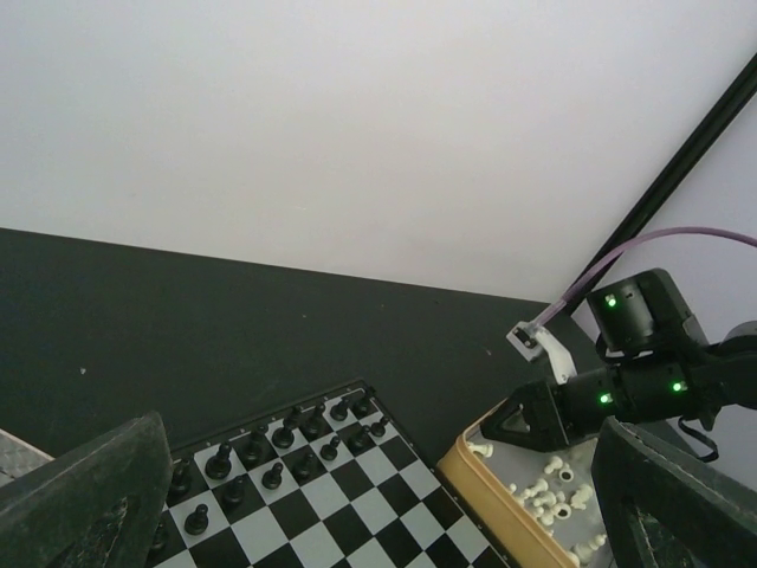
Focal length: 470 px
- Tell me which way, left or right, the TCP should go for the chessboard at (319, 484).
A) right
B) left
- B)
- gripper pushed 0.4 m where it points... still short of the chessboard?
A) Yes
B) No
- B)
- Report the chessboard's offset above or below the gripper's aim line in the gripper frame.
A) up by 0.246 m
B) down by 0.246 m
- B)
